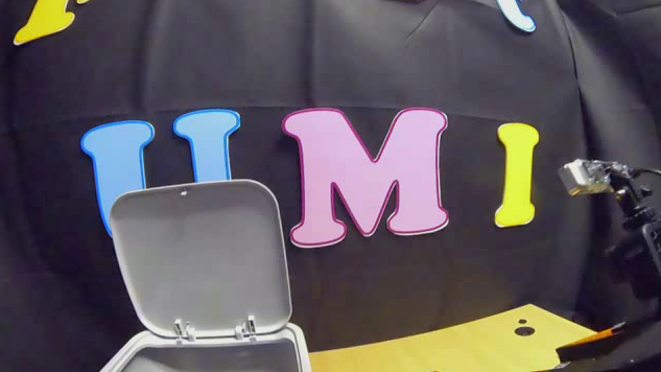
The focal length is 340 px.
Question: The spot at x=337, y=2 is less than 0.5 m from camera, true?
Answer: No

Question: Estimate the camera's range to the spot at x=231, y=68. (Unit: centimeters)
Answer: 61.6 cm

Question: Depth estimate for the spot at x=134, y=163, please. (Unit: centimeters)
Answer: 58.2 cm

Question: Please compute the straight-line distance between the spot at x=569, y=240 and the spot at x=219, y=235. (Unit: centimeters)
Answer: 96.6 cm

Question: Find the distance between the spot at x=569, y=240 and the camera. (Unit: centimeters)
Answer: 80.7 cm

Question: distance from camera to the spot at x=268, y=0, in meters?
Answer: 0.614 m

